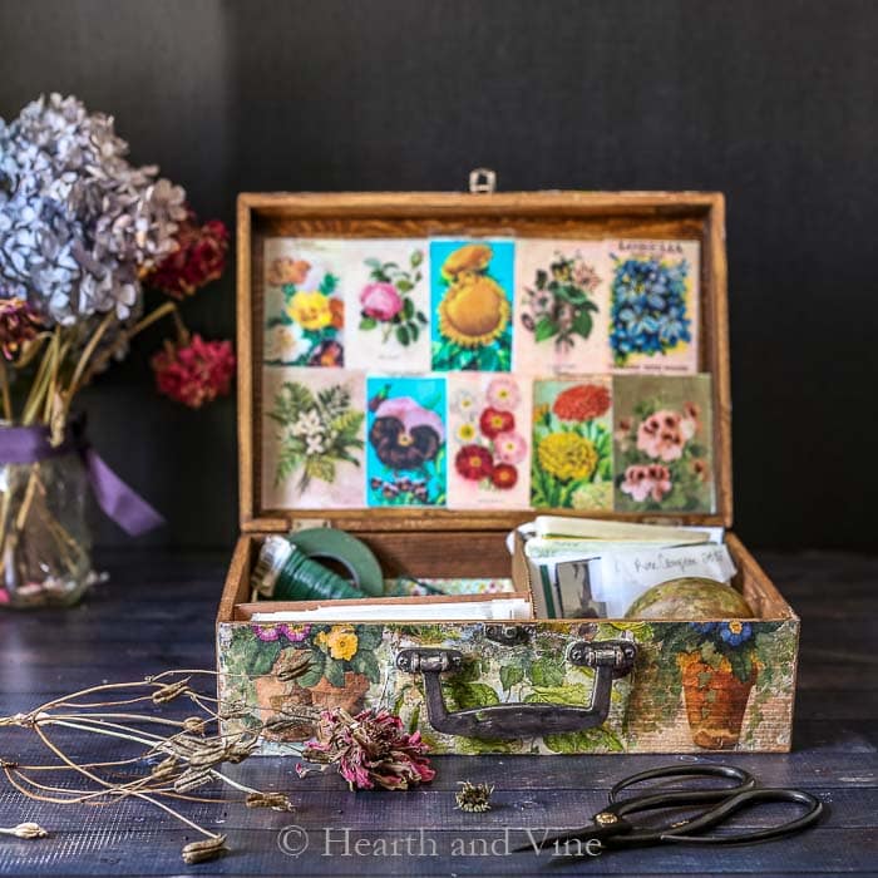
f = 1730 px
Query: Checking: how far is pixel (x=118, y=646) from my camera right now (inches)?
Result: 44.6
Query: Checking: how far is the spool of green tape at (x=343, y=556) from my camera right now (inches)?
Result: 45.7
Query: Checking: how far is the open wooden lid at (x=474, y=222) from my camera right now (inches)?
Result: 46.8
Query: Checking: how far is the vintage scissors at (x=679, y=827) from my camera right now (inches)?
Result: 35.5
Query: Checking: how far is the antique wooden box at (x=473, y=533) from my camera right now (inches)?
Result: 46.8
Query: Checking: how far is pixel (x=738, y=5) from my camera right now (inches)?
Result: 49.5
